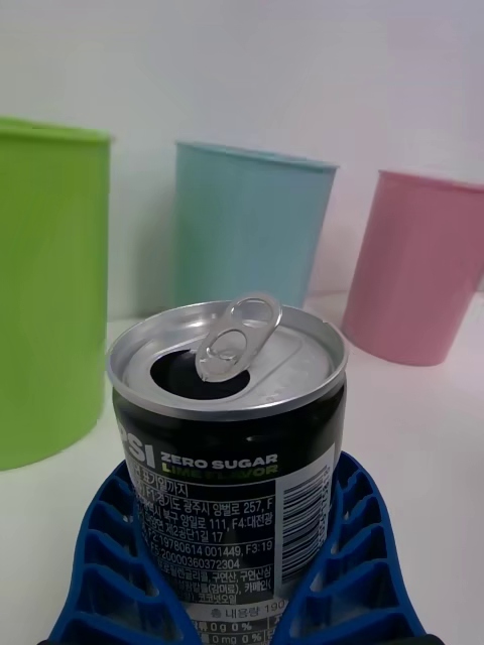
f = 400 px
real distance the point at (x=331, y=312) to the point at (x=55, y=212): 485 mm.
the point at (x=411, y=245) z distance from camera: 459 mm.
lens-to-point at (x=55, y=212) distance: 224 mm.
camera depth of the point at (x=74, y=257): 247 mm.
